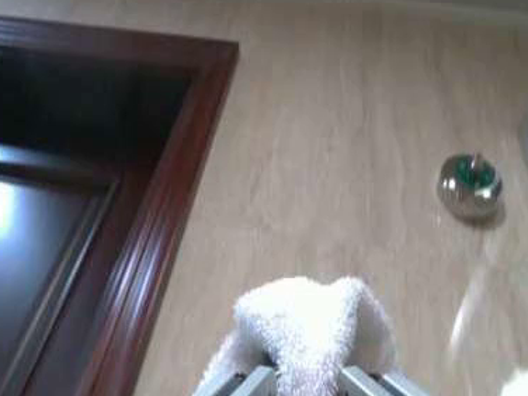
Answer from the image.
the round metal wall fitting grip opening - 9 centimetres.
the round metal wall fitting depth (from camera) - 68 centimetres.
